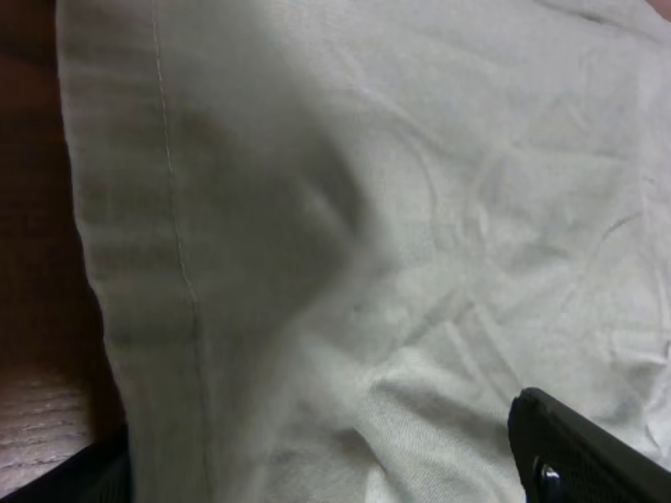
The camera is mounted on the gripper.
**Depth comparison between the spot at (463,415) and the spot at (119,383): which is farther?**
spot at (463,415)

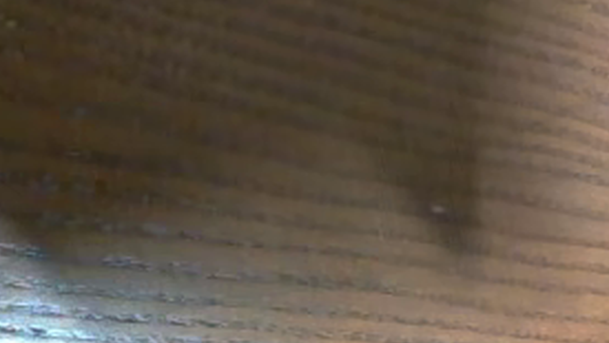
**Depth comparison between the spot at (147,319) and the spot at (537,235): which is farther?**
spot at (537,235)

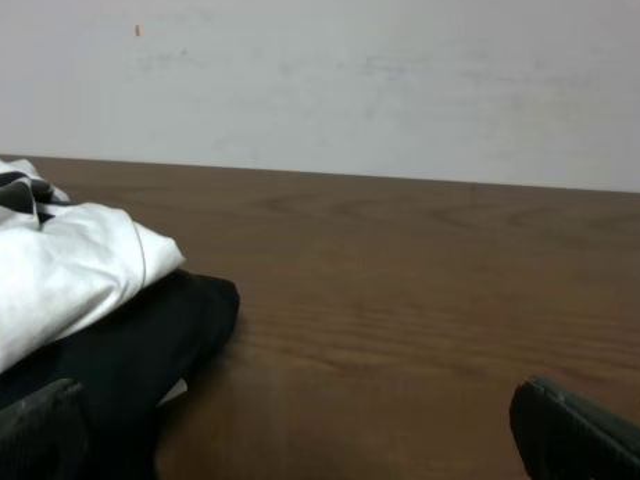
**Depth comparison between the spot at (13,343) and the spot at (415,279): which is farther?**
spot at (415,279)

